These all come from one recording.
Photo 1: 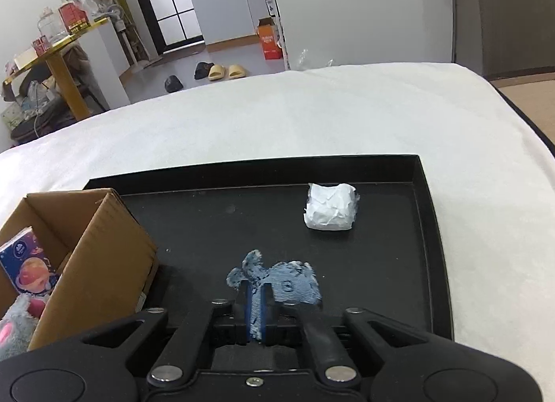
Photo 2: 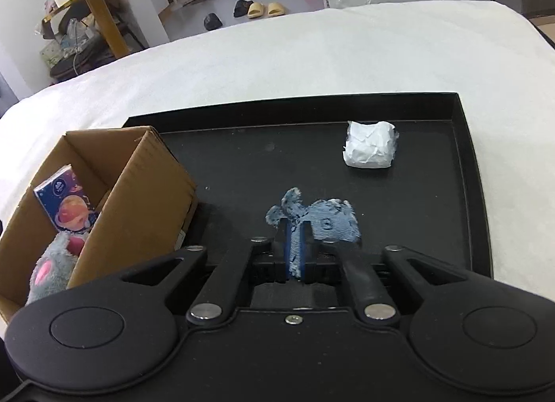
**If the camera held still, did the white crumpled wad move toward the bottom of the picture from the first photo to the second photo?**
no

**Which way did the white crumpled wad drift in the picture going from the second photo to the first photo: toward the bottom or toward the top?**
toward the bottom

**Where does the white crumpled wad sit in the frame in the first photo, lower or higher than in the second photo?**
lower

